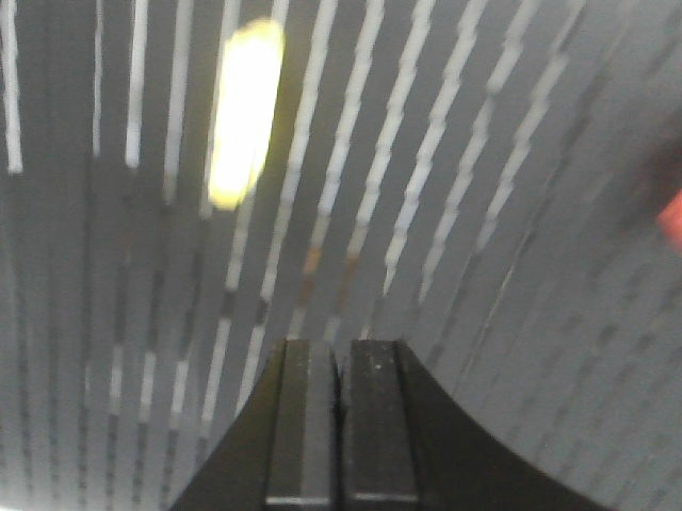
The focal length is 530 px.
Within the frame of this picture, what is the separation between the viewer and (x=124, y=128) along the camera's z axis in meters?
0.207

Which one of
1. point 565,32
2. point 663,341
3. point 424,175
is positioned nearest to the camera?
point 565,32

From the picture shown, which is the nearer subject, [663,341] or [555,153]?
[555,153]

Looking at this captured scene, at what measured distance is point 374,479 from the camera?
7.1 cm

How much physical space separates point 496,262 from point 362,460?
0.154 meters

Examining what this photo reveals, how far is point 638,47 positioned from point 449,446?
163mm

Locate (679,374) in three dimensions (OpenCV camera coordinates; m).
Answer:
(0.148, 0.059, 0.231)

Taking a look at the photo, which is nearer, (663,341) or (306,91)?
(306,91)

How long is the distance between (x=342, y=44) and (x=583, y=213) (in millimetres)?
110

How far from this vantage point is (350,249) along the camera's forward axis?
218mm

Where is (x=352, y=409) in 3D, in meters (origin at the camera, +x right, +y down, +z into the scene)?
(0.002, 0.027, 0.084)

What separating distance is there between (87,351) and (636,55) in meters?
0.266

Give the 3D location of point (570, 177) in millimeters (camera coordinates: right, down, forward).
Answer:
(86, -23, 197)

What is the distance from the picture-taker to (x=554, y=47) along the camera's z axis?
0.180 metres

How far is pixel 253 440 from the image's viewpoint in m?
0.078

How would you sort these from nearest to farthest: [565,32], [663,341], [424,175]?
1. [565,32]
2. [424,175]
3. [663,341]

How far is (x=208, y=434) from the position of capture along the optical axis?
0.913 feet

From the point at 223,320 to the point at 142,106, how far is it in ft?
0.325

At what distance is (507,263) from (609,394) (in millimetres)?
85

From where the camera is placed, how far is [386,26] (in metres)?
0.182

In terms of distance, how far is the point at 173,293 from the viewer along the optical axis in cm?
23.9

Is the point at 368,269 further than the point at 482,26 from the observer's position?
Yes

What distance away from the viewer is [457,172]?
0.200 m
